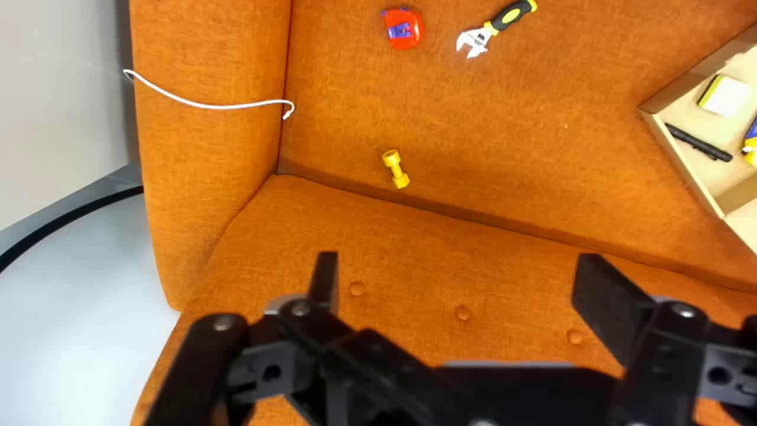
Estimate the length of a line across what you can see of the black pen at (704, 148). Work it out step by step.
True span ≈ 12.5 cm
Endpoints: (667, 130), (730, 161)
Span in pixels = √((730 − 667)² + (161 − 130)²) = 70 px
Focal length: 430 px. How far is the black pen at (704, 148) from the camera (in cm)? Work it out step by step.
Distance = focal length × true span ÷ span in pixels = 430 × 12.5 ÷ 70 = 76.8 cm
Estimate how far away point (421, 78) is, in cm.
75.8
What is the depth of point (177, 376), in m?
0.090
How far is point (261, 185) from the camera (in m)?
0.832
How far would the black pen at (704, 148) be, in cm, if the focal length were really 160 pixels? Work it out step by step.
Distance = focal length × true span ÷ span in pixels = 160 × 12.5 ÷ 70 = 28.6 cm
